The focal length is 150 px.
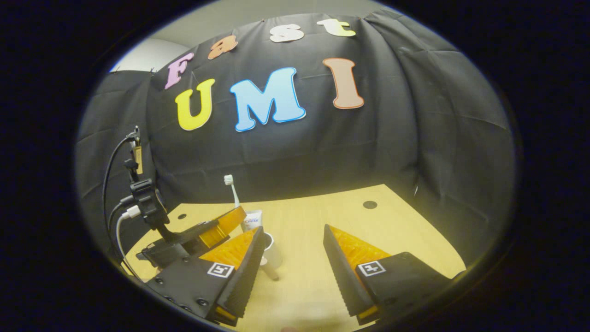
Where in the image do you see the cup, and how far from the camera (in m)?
(272, 251), 0.269 m

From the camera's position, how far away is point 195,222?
0.497m

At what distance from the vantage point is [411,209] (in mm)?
391

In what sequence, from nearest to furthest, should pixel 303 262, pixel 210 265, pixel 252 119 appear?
pixel 210 265
pixel 303 262
pixel 252 119

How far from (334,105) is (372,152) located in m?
0.324

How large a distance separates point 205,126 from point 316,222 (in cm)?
79.2

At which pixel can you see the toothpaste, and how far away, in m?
(251, 220), 0.287 m

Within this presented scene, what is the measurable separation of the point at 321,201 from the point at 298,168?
0.224 m

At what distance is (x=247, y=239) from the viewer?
0.389 ft

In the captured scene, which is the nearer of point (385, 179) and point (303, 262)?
point (303, 262)

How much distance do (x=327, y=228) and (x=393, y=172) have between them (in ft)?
2.431

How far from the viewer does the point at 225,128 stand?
698mm

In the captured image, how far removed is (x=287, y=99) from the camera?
63.6cm

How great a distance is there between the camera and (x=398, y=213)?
39.9 centimetres

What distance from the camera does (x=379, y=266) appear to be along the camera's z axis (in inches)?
2.40

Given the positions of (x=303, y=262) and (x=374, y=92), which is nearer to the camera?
(x=303, y=262)

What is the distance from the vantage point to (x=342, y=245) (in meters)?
0.105

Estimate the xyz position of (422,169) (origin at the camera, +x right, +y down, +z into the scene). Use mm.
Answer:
(709, -5, 597)

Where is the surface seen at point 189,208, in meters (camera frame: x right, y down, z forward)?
(-0.573, 0.233, 0.625)
